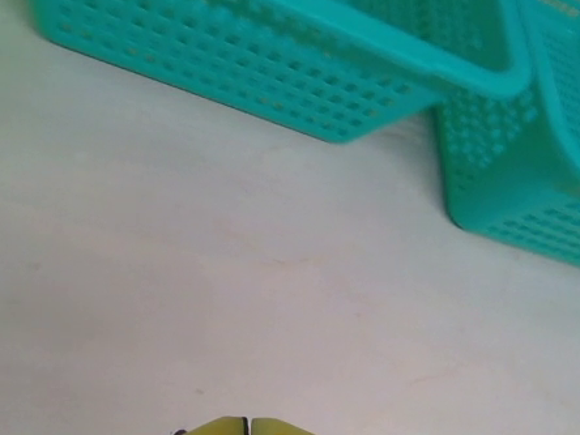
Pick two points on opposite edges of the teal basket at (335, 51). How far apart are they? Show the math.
Actual size ≈ 23.2 cm
Opposite edges: (54, 41), (523, 41)
Size in the image = 523 - 54 = 469 px
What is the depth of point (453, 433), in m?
0.267
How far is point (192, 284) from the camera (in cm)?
24.5
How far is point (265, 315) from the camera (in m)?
0.253
